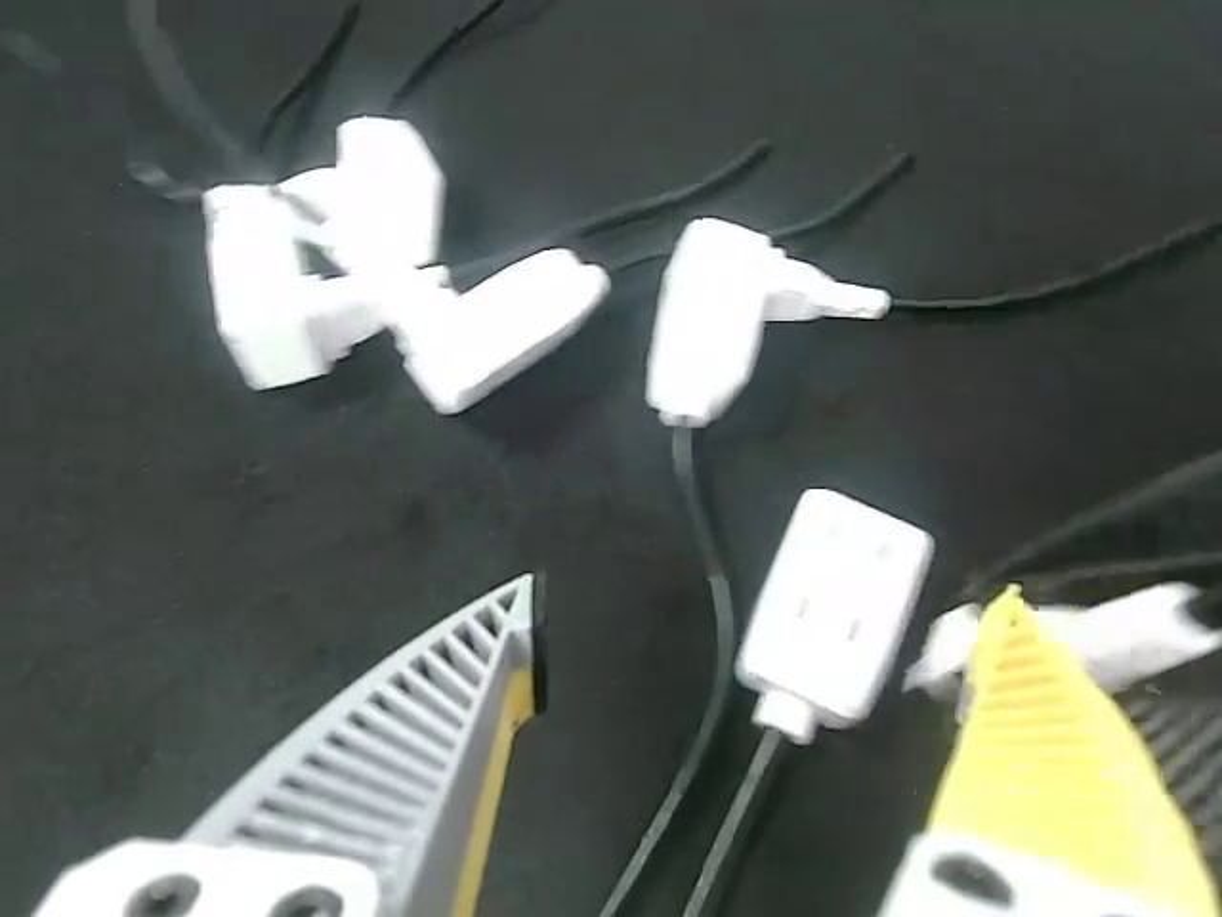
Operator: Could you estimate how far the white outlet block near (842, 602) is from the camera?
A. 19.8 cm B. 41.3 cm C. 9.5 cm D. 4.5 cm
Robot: A.
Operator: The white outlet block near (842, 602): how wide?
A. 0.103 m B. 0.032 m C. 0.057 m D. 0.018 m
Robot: B.
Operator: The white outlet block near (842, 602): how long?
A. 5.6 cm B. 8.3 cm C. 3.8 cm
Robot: A.
